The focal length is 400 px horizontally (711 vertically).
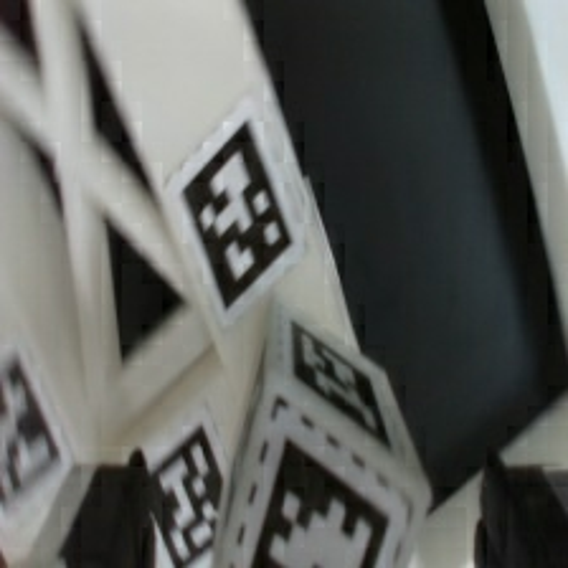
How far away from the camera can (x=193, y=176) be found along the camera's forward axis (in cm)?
9.7

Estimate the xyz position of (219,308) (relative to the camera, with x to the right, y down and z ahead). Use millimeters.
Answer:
(-17, 4, 102)

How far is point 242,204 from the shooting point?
0.320 ft

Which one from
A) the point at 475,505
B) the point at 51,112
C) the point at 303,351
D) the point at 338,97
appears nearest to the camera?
the point at 303,351

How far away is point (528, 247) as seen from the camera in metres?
0.203

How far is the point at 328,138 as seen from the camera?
0.637 feet

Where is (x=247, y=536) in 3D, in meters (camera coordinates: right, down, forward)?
(-0.007, 0.026, 0.071)

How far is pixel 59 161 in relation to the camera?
105 mm

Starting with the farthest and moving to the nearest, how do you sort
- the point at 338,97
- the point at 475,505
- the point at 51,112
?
the point at 475,505, the point at 338,97, the point at 51,112

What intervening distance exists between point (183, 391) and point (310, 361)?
4.2cm

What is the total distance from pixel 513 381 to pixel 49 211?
216mm

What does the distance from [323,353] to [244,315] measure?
2.3 cm

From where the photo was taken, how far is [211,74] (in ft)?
0.306

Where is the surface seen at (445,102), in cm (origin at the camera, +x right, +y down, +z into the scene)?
(7.5, -4.7, 19.2)

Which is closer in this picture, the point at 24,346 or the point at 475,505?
the point at 24,346

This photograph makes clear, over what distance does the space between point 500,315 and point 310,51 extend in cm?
12.3

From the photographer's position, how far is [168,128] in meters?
0.095

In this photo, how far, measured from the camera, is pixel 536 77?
16.6 cm

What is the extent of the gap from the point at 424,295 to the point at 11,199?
0.175 m

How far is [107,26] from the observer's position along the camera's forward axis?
0.302ft

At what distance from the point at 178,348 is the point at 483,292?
161 mm

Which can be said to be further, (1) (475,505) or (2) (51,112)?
(1) (475,505)

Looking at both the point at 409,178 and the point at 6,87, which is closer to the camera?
the point at 6,87
